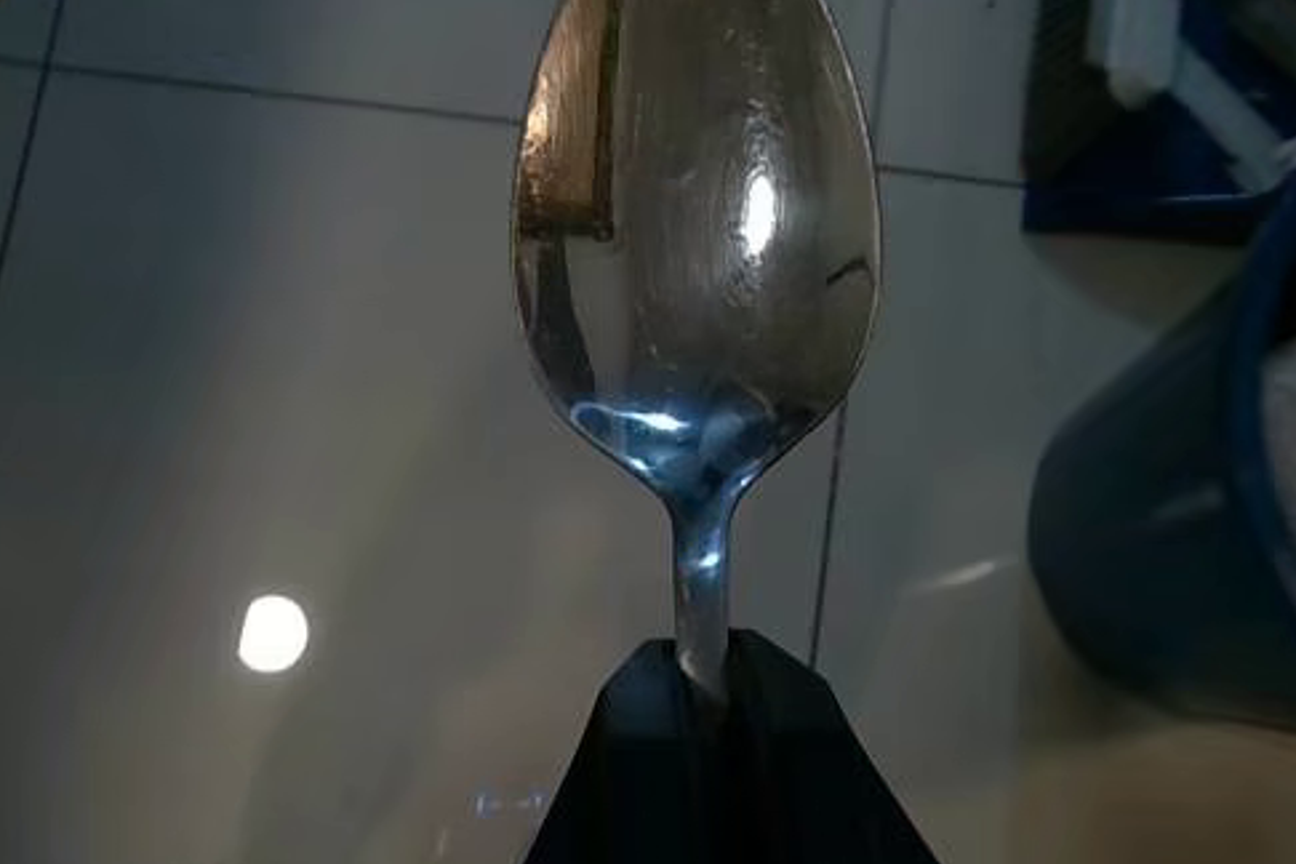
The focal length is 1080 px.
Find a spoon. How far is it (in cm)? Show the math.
Location: (692, 188)
Edge pixels: (518, 308), (876, 308)
Size in pixels = 876 - 518 = 358 px
Actual size ≈ 3.8 cm
Distance = focal length × actual size / size in pixels = 1080 × 3.8 / 358 = 11.5 cm
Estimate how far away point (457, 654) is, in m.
0.642
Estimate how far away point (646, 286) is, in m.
0.114
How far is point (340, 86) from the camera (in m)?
0.698
